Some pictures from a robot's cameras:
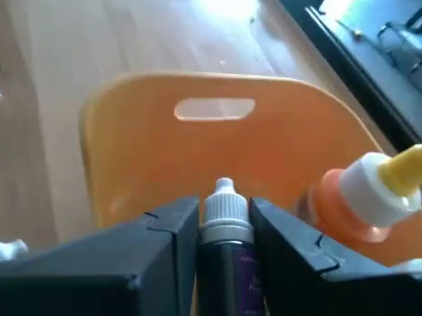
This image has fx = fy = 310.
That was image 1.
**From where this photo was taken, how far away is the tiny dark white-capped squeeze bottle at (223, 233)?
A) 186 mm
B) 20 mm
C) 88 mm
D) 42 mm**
C

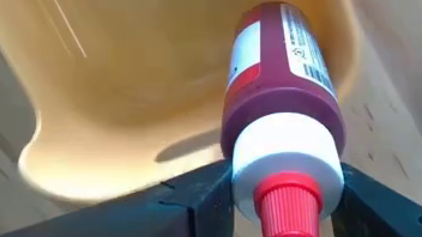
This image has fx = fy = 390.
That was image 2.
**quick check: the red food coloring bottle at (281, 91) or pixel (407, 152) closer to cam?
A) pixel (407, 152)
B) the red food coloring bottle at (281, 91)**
B

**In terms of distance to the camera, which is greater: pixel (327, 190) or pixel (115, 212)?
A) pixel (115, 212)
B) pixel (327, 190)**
B

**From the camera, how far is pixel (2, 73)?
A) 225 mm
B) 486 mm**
A

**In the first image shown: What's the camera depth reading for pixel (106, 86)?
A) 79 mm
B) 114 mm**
B

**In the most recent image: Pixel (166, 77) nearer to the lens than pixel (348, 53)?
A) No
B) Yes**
A

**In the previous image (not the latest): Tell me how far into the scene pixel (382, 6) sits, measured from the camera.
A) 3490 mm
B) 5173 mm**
A

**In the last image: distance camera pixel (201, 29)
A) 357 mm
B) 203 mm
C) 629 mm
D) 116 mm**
B

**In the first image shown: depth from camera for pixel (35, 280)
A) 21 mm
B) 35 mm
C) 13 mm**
B

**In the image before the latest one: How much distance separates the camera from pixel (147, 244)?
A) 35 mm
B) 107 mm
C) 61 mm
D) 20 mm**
C

